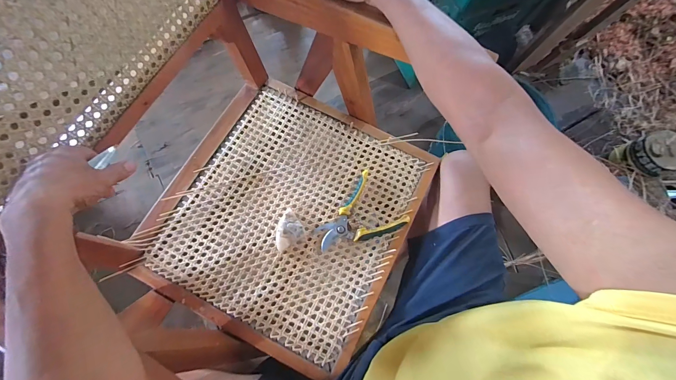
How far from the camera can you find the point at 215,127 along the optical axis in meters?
0.640

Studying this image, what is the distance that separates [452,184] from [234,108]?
510mm

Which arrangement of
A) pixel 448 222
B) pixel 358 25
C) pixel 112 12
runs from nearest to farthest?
pixel 112 12, pixel 358 25, pixel 448 222

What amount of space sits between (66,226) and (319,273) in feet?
1.270

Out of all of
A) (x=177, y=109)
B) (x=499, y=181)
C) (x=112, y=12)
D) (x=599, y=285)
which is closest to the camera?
(x=599, y=285)

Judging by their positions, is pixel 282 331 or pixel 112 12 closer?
pixel 112 12

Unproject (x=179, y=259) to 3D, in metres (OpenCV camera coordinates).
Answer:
(-0.306, 0.135, 0.562)

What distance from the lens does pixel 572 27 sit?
904 mm

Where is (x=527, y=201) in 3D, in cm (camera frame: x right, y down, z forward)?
(16.1, 1.0, 24.8)

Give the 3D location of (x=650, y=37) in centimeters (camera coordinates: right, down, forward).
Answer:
(174.1, -84.6, 161.8)

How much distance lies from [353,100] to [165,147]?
855mm

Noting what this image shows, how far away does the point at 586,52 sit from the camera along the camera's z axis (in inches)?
59.46

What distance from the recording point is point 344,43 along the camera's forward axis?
485mm

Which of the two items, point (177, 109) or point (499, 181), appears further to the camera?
point (177, 109)

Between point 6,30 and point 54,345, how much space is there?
30.5 centimetres

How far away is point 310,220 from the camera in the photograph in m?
0.597

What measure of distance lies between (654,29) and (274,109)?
89.27 inches

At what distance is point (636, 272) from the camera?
0.581ft

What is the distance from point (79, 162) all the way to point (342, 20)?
0.398 metres

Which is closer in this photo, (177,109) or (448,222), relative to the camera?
(448,222)

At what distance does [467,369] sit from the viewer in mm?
284

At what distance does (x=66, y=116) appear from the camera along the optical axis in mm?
363

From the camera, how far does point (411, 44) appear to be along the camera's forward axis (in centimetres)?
37.4
